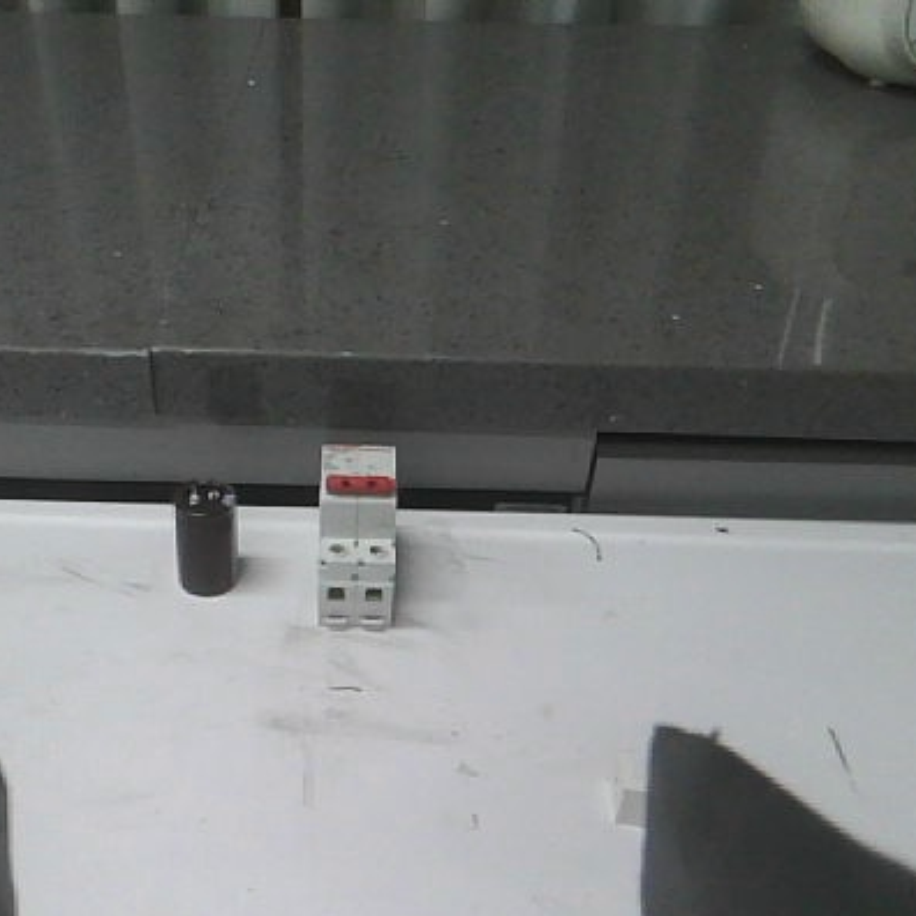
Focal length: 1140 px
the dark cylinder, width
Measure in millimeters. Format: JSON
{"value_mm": 29}
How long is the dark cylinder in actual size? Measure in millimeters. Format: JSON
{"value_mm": 57}
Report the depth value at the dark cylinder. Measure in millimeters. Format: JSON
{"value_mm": 535}
